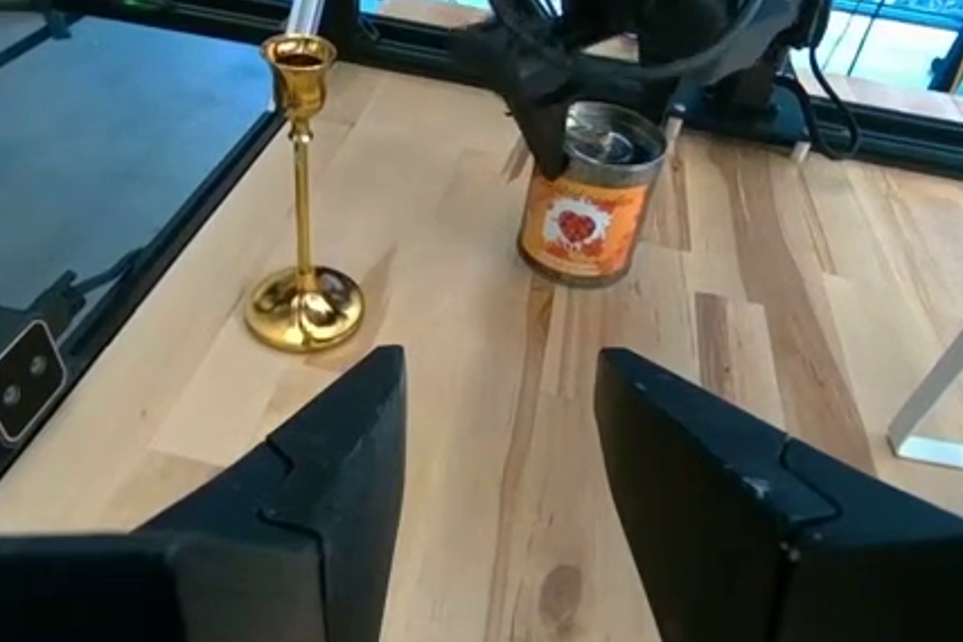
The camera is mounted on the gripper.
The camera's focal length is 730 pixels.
State whether the orange label appears to the left or right of the gripper in the photo. right
is the cylindrical holder seen at <307, 302> left of the gripper? yes
Quick check: if the gripper pushes 40 cm straight ahead, do the fingertips go beyond the orange label? yes
